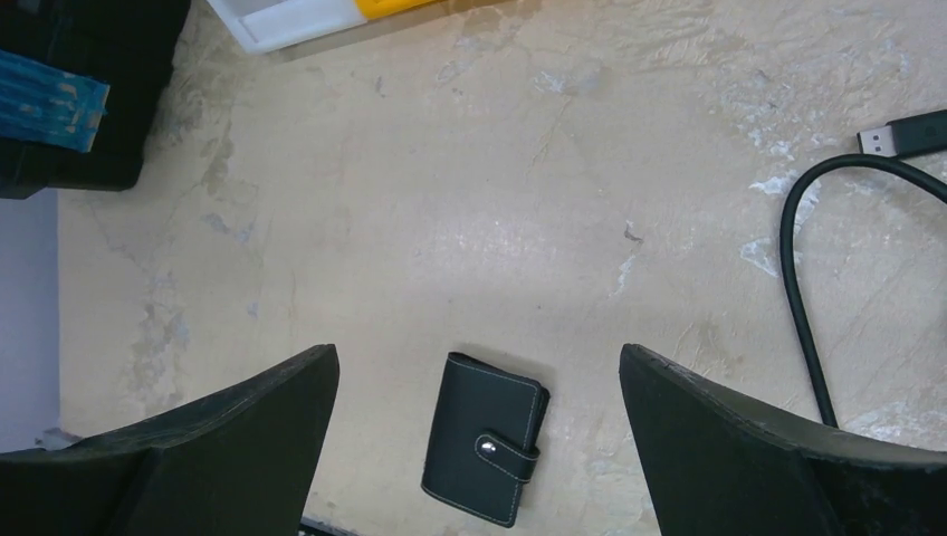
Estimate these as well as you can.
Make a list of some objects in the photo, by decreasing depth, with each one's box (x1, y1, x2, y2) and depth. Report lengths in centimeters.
1. black leather wallet: [421, 353, 549, 528], 33.0 cm
2. black USB cable: [778, 109, 947, 428], 24.1 cm

